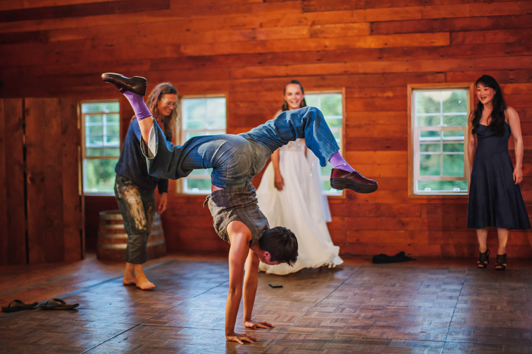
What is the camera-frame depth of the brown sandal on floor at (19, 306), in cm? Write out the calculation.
Opposite edges: (1, 308), (38, 302)
Actual size across the line of sight ≈ 27.3 cm
Apparent size = √((38 - 1)² + (308 - 302)²) = 37 px
Focal length ≈ 500 px
Distance = focal length · actual size / apparent size = 500 · 27.3 / 37 = 368.9 cm
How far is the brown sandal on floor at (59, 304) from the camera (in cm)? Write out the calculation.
Opposite edges: (39, 304), (79, 304)
Actual size across the line of sight ≈ 29.6 cm
Apparent size = 79 - 39 = 40 px
Distance = focal length · actual size / apparent size = 500 · 29.6 / 40 = 370.0 cm
